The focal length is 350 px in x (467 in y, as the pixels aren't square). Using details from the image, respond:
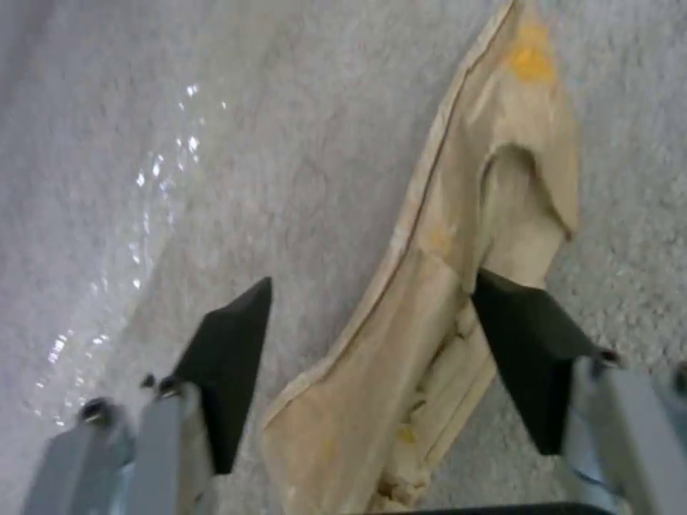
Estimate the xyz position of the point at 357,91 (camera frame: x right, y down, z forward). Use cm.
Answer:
(0.7, -6.0, 17.3)

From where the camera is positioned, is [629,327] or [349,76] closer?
[629,327]

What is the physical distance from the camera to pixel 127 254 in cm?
20.3

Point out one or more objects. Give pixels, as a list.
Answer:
- tan wrapper [459, 271]

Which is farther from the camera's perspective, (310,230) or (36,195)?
(36,195)

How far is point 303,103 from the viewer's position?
181 millimetres

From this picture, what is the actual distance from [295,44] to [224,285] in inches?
4.03

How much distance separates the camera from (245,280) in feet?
0.596

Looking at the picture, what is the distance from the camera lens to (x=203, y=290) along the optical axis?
0.188 metres

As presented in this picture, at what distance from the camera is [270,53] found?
0.619 ft

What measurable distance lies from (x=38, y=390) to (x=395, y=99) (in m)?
0.246

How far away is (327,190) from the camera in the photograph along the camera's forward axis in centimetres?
17.3

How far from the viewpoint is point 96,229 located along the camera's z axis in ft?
0.691

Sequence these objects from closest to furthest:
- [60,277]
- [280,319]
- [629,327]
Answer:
1. [629,327]
2. [280,319]
3. [60,277]

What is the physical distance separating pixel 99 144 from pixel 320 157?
0.147m

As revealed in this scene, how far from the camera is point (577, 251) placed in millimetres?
141

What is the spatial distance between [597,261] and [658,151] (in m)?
0.039

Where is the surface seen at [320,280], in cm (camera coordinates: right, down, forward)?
(-1.1, 1.0, 17.0)
